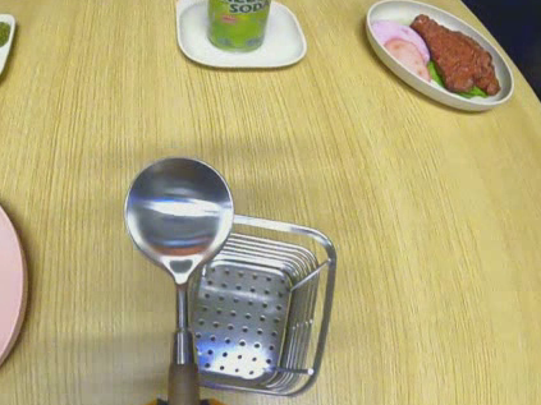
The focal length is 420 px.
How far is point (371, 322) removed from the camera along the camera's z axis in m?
0.312

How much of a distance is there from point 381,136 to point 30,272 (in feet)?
1.130

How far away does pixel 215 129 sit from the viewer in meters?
0.373

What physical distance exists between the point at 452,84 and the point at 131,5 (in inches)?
15.65

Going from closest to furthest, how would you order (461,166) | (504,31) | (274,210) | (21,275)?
(21,275) < (274,210) < (461,166) < (504,31)

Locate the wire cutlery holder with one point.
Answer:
[274, 303]

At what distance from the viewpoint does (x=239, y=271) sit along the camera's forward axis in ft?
1.002

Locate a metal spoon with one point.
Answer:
(179, 217)

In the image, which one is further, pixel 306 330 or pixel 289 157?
pixel 289 157

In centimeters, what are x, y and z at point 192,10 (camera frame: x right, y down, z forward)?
(-8.0, -26.4, 44.6)

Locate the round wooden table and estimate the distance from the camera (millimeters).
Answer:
(455, 271), 340 millimeters

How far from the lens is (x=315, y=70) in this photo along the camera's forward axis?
424 mm

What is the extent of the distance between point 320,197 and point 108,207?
0.178 metres

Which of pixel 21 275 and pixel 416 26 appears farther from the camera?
pixel 416 26

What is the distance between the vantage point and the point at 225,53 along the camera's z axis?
0.419m

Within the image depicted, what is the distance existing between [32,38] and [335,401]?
54.3 centimetres

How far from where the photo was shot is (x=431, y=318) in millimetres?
319

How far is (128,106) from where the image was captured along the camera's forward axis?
1.236 feet

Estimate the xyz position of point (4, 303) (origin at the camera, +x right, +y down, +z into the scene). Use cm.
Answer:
(-20.1, 8.7, 26.4)

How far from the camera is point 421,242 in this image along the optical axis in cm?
34.8
